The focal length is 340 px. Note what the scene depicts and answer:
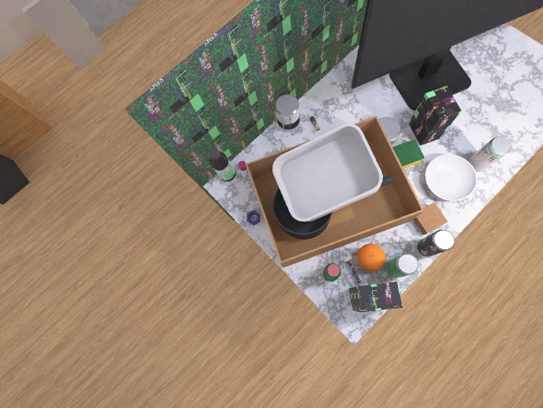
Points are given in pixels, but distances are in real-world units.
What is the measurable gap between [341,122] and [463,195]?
0.427 meters

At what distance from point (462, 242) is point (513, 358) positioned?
1.869ft

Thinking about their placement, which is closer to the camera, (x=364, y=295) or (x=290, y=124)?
(x=364, y=295)

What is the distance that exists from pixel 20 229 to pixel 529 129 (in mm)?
2527

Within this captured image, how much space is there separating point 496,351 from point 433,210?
3.603ft

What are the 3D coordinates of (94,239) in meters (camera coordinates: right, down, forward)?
(-1.020, 0.207, 1.955)

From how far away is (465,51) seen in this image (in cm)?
111.6

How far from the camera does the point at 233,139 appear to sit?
1.245 meters

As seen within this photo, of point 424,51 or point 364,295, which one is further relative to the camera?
point 424,51

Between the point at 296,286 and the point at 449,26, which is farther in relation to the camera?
the point at 296,286

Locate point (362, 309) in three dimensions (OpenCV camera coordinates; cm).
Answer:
(21.0, 24.4, 77.4)

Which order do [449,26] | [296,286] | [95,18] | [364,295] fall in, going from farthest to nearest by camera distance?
[95,18]
[296,286]
[449,26]
[364,295]

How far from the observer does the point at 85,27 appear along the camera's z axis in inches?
83.84

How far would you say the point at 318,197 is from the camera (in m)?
0.927

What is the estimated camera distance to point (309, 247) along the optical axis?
3.261 ft

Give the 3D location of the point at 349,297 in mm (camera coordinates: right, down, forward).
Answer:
(220, 263, 947)

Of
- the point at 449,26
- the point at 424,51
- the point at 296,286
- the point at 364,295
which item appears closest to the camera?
the point at 364,295

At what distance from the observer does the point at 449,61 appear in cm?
110.2

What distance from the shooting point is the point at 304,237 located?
3.136 feet

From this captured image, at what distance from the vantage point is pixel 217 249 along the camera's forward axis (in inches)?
73.19

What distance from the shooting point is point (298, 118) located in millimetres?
1058

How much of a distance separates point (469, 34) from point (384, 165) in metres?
0.424

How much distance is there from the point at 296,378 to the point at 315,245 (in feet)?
3.199
